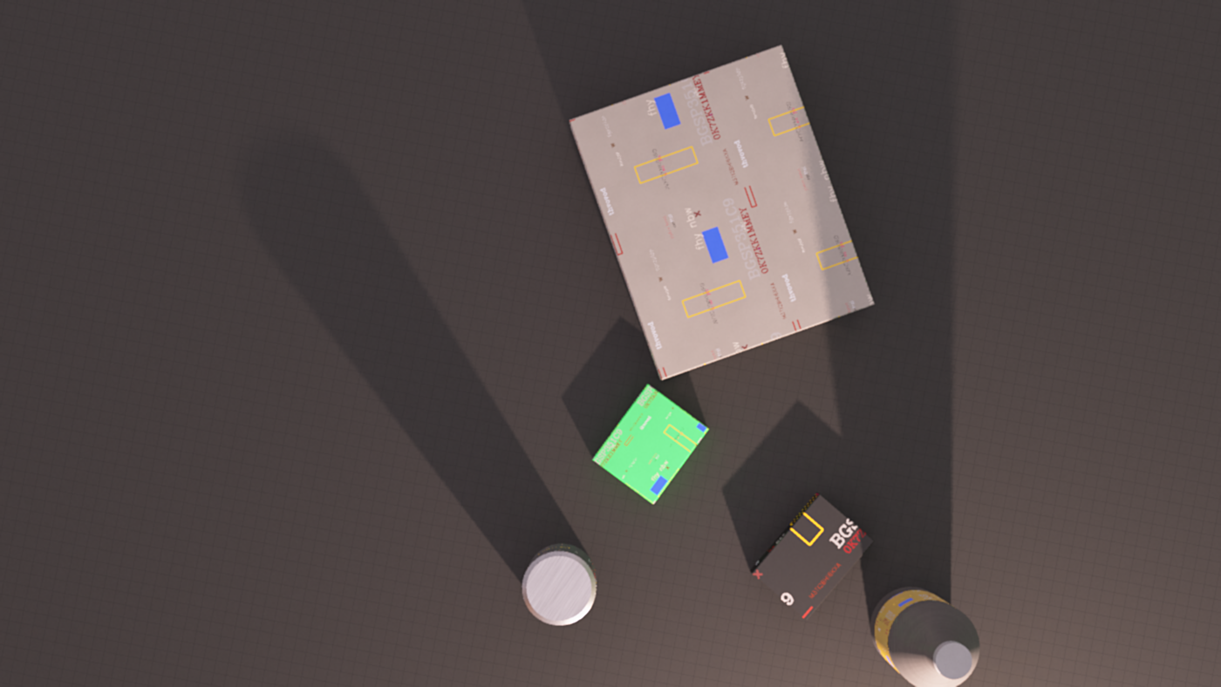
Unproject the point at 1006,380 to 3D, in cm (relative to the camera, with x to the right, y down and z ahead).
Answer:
(37.2, 3.5, 238.0)

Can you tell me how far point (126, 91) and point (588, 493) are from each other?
1.896 ft

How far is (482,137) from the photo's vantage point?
7.824ft

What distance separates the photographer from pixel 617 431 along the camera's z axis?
2.354 m

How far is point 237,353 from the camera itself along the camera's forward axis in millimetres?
2381

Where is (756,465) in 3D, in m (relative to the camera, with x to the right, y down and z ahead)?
(0.137, 0.115, 2.378)

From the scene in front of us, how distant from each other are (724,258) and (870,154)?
185mm

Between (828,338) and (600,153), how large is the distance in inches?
11.02

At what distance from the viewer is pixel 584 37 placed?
2.386 m

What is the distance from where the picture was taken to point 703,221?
91.36 inches

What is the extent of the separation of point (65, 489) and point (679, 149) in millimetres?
659

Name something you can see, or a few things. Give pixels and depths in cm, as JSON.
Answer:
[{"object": "box", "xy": [650, 444], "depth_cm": 235.4}, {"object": "bottle", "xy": [924, 637], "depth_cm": 214.7}]

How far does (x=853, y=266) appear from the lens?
2.320 metres

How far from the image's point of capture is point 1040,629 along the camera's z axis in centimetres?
237.5

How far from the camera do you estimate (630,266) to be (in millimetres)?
2320
